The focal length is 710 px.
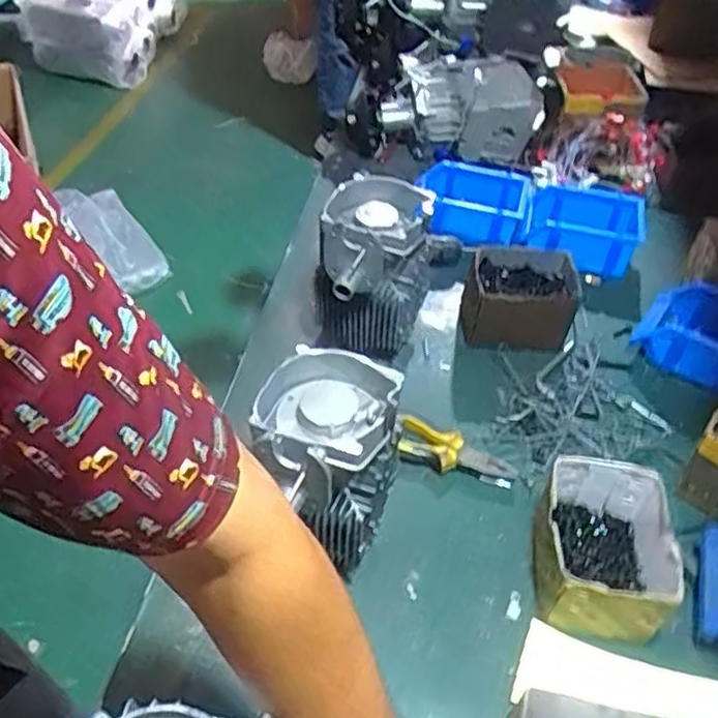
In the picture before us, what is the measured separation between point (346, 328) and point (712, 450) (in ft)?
1.464

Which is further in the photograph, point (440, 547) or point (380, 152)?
point (380, 152)

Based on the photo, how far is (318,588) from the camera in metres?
0.392

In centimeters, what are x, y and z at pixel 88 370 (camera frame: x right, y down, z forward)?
(-10.3, 0.5, 27.1)

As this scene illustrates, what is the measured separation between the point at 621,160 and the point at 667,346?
1.386 ft

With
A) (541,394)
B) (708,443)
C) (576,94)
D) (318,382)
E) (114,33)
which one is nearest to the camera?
(318,382)

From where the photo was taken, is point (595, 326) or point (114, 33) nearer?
point (595, 326)

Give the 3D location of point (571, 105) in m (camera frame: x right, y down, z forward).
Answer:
(0.359, -0.428, 1.200)

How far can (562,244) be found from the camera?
1.055 m

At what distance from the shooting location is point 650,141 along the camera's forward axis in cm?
121.8

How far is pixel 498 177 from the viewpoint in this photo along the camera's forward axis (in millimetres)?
1064

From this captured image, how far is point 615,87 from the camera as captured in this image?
118.2 cm

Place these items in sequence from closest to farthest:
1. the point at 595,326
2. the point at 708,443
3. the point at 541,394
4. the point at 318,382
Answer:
the point at 318,382, the point at 708,443, the point at 541,394, the point at 595,326

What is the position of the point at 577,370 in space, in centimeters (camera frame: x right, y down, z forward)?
(28.5, 1.6, 92.7)

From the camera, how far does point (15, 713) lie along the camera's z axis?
66.5 centimetres

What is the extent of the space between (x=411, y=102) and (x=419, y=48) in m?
0.156

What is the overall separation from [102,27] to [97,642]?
7.120ft

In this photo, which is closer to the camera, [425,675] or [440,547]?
[425,675]

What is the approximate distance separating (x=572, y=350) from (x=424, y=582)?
1.294 feet

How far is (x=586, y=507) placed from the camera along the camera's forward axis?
2.497ft

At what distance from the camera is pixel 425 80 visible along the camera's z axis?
1151mm

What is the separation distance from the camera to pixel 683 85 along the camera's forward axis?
125.7 cm

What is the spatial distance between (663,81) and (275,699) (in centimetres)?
125.5
